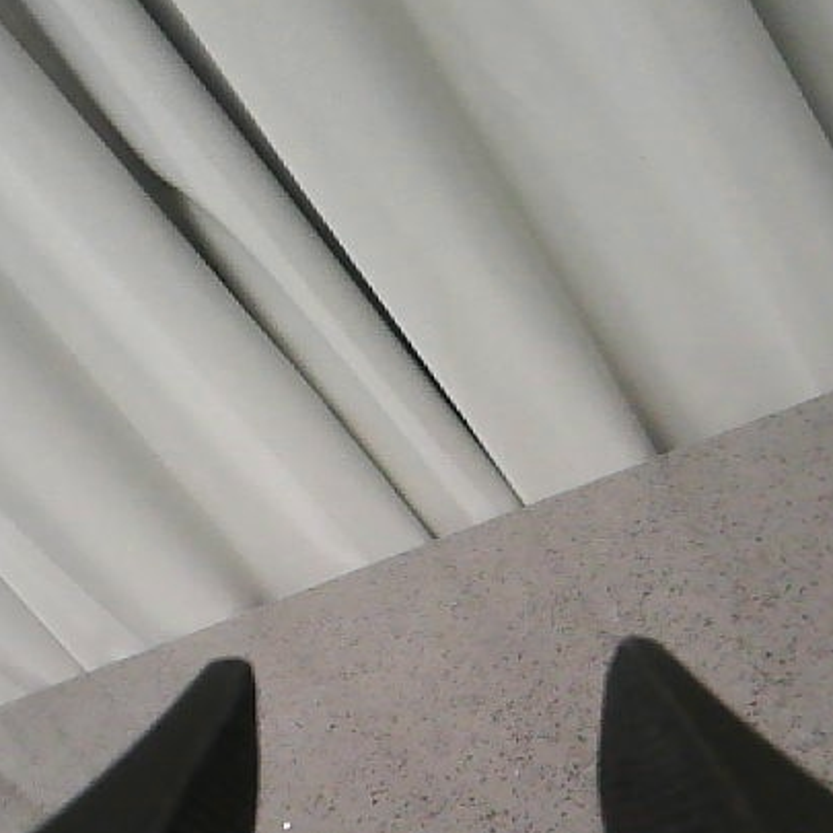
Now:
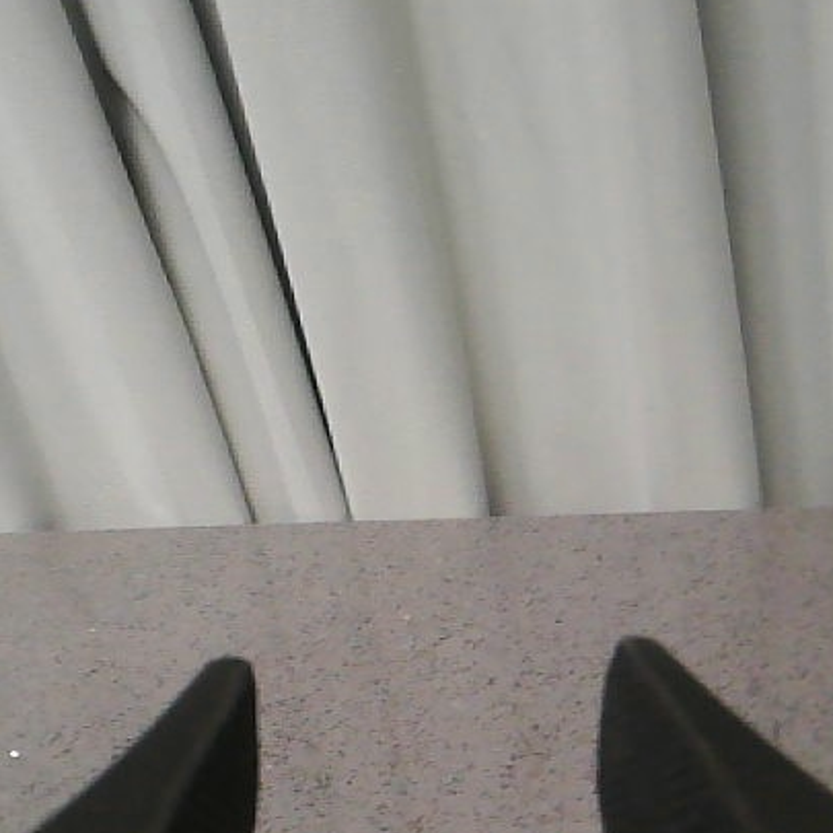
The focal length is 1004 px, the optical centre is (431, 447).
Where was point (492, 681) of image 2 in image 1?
[709, 621]
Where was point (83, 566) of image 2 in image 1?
[296, 630]
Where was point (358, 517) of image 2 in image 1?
[529, 500]
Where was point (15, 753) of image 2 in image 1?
[287, 825]
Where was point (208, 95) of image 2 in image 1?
[245, 159]
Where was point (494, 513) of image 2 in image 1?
[661, 450]
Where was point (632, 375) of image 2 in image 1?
[750, 264]
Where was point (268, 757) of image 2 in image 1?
[513, 762]
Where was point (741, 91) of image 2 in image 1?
out of view
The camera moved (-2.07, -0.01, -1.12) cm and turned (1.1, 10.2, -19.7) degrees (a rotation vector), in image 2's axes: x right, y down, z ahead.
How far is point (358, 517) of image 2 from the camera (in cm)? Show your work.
Match in image 1: (529, 500)
Lens distortion: small
Corrected for the turn = (529, 500) rotated by (-1.1, -10.2, 19.7) degrees = (326, 518)
Shift in x = 326 - 358 = -32 px
Pixels from centre = 326 - 431 = -105 px
Depth = (focal length * move right - pixels from centre * move ahead) / shift = (1004 * (-2.07) - (-105) * (-1.12)) / (-32) = (-2078.28 - 117.6) / (-32) = -2195.88 / (-32) = 68.6 cm
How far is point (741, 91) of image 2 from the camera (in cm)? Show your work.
Match in image 1: out of view, so can't triangulate
Depth: about 51.9 cm
